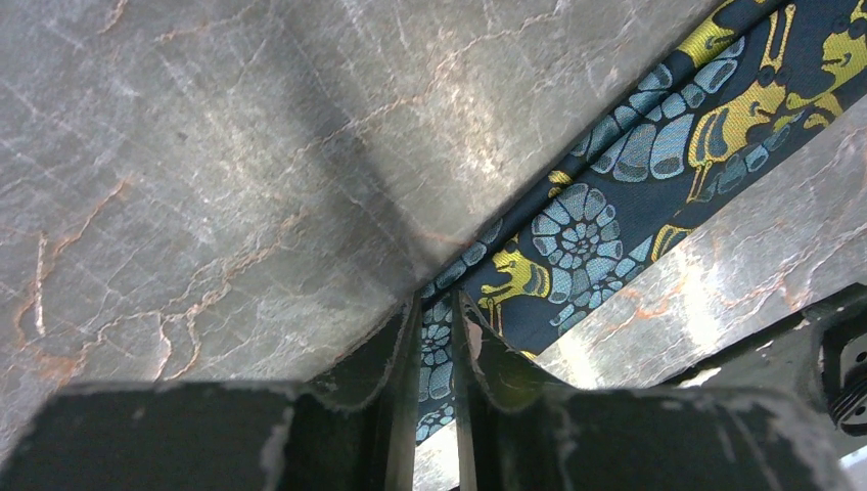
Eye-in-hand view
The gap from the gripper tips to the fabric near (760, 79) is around 12.6 centimetres.
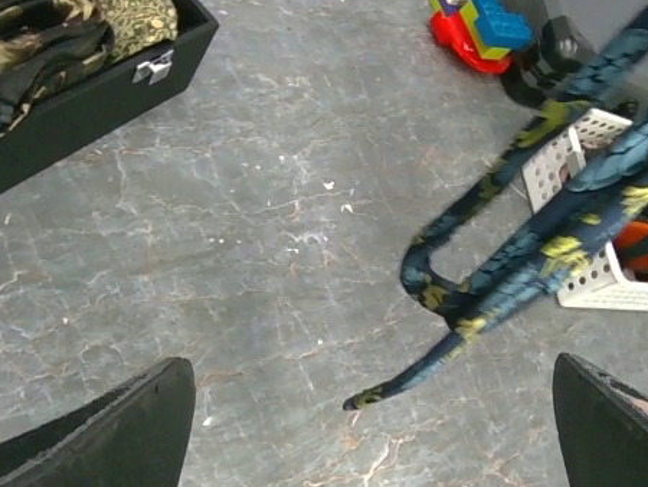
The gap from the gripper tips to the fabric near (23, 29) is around 30.6 centimetres.
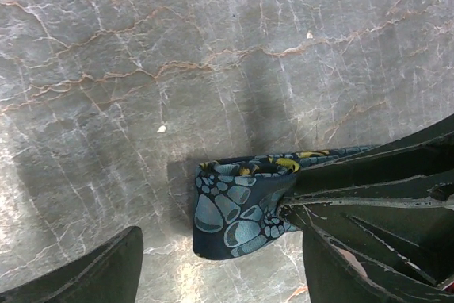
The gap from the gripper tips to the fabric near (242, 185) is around 2.5 centimetres.
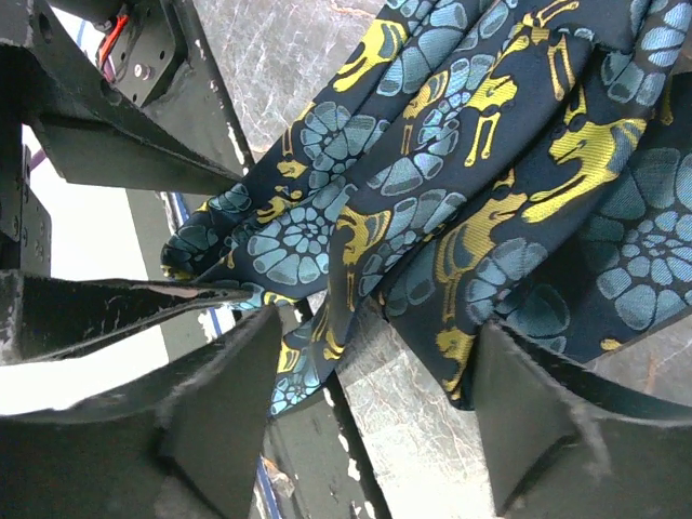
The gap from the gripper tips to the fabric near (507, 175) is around 6.0 centimetres.
